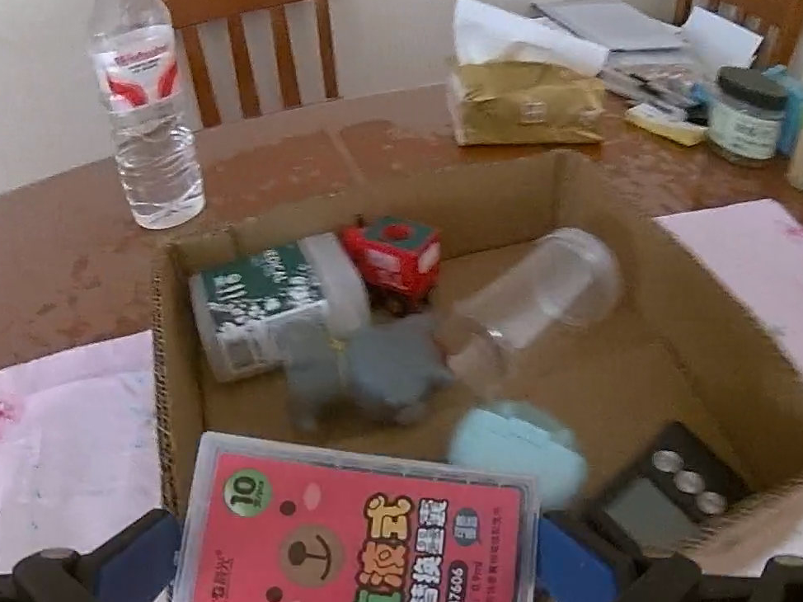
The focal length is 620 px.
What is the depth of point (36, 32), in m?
0.914
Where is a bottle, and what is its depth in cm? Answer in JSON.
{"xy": [133, 47], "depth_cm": 34.9}
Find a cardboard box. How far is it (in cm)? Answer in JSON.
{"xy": [683, 352], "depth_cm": 28.3}
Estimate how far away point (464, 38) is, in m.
0.456
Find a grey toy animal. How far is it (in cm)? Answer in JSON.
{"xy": [390, 367], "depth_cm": 26.0}
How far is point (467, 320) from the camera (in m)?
0.262
